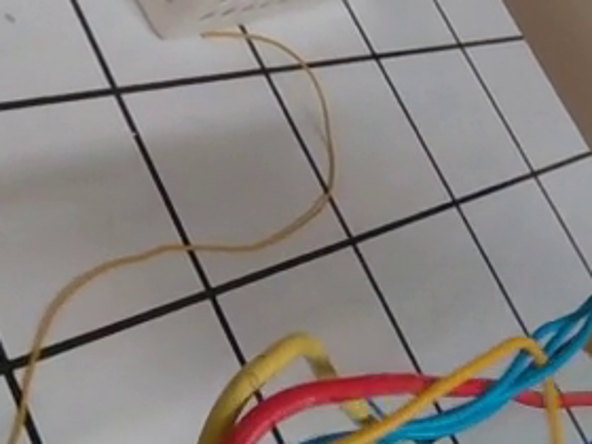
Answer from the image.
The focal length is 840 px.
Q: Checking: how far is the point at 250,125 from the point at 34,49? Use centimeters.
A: 11.6
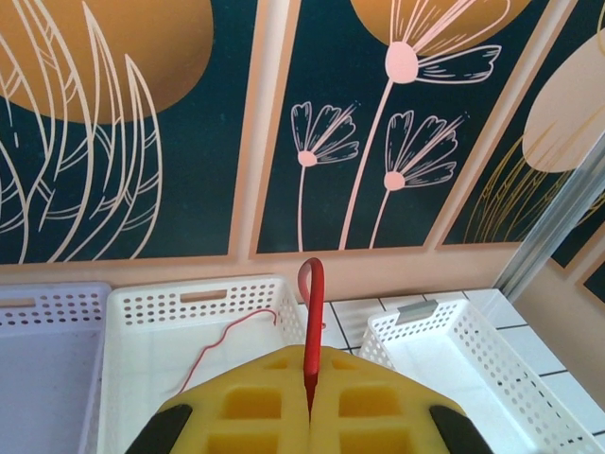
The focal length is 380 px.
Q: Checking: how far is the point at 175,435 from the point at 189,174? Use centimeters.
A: 42.7
